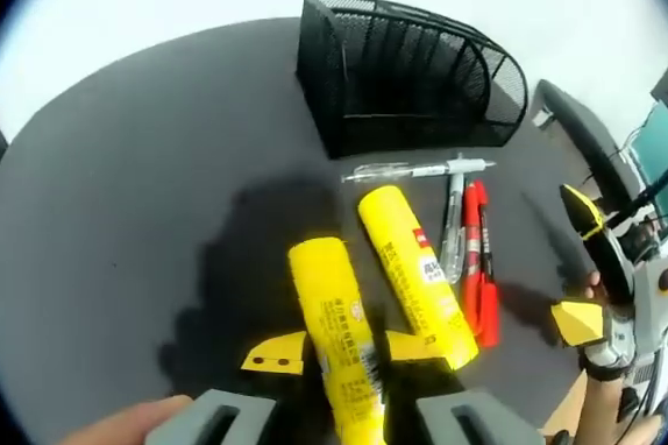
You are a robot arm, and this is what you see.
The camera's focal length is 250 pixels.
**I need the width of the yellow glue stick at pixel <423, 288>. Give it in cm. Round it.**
3 cm

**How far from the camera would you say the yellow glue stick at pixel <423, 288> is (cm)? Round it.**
12 cm

